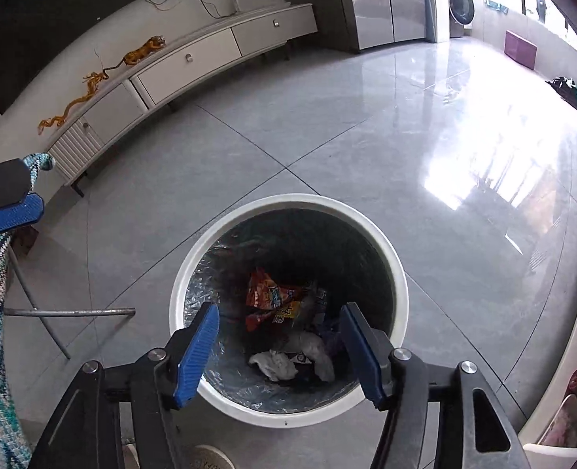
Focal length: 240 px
Q: Give a pixel on a round white-rimmed trash bin, and its distance along the optical axis in centimetres.
A: x=396, y=262, 22.2 cm
Q: Where in the image can you see a grey tiled floor?
A: x=363, y=135
Q: Find the distance between the long white cabinet located at x=189, y=64 and the camera. Report lengths in centimetres. Just the number.
A: 98.4
